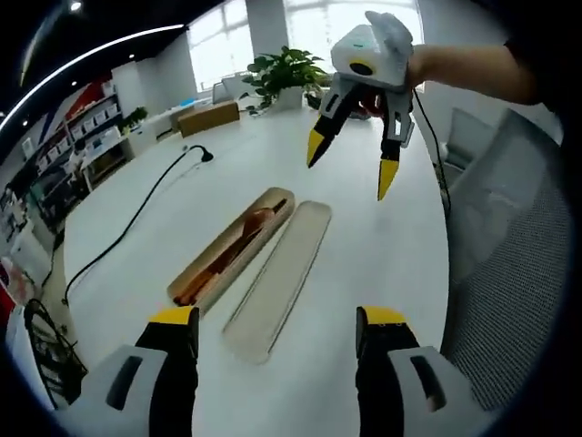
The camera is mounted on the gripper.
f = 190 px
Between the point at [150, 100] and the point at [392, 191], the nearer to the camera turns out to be the point at [392, 191].
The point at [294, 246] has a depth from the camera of 25.6 centimetres.
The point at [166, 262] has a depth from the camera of 25.2 centimetres.
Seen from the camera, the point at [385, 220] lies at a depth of 27.2 centimetres.
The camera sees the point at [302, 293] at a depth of 20.6 centimetres.
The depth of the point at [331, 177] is 36.8 centimetres.
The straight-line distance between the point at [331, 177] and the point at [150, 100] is 570.3 centimetres.
